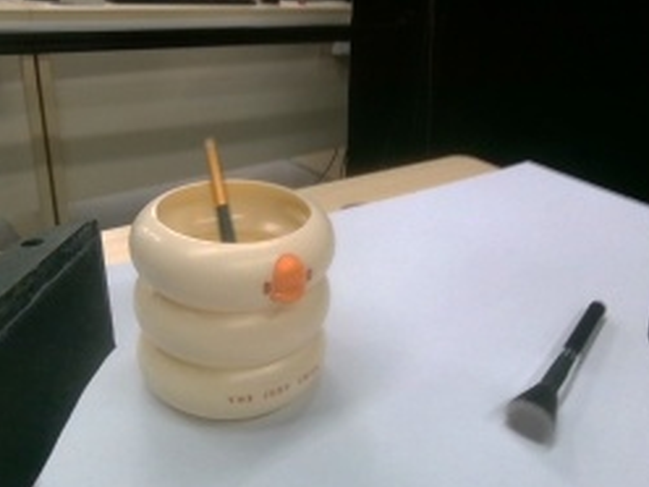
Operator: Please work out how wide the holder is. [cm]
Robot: 10
